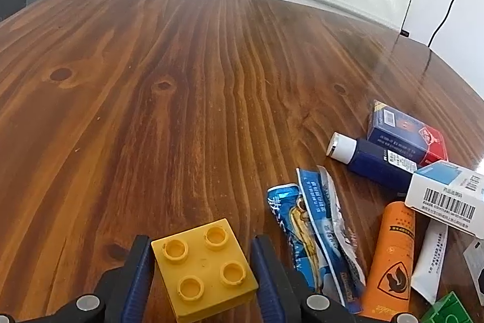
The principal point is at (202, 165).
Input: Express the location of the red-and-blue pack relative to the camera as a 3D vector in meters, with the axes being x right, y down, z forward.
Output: (0.188, -0.028, 0.243)
